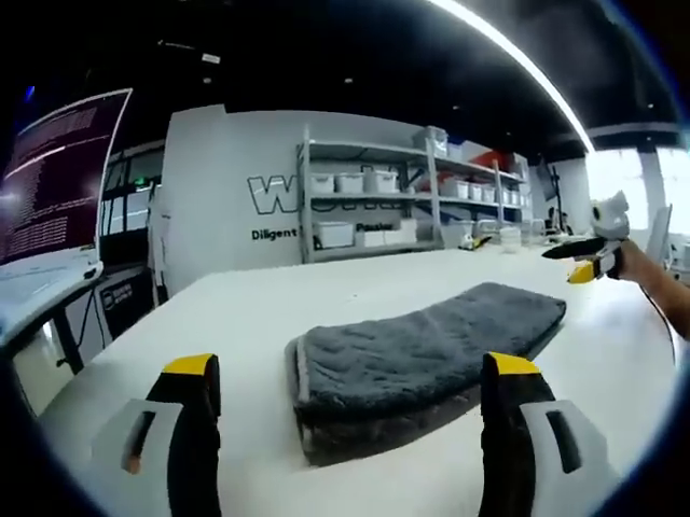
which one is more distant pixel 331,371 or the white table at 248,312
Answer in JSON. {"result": "white table at 248,312"}
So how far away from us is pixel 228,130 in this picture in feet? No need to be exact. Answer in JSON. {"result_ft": 7}
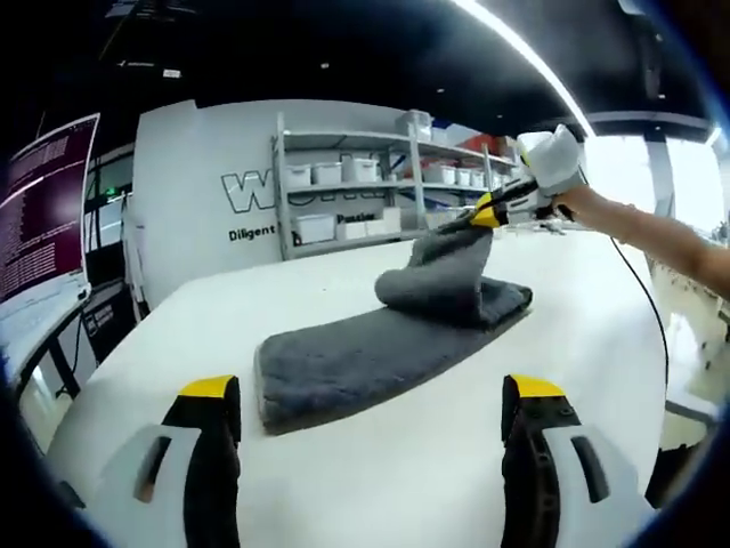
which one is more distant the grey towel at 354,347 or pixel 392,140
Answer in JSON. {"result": "pixel 392,140"}
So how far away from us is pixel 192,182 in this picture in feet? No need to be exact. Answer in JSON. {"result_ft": 6}
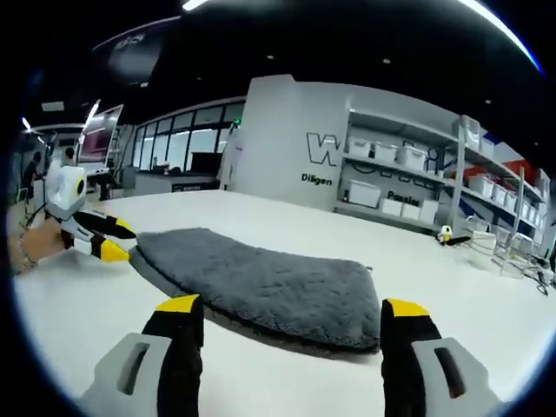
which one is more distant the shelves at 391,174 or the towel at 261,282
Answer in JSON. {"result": "shelves"}
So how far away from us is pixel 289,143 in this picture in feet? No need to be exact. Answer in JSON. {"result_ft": 9}
